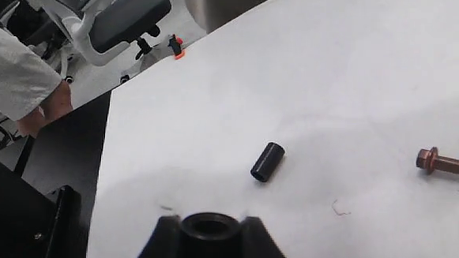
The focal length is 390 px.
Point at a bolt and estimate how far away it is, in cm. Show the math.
Pixel: (430, 161)
Edge pixels: (437, 147), (437, 169)
Apparent size = 169 − 147 = 22 px
Actual size ≈ 1.6 cm
Depth = focal length × actual size ÷ apparent size = 390 × 1.6 ÷ 22 = 28.4 cm
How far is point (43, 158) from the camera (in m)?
0.615
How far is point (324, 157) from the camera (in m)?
0.336
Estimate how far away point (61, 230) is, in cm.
44.6
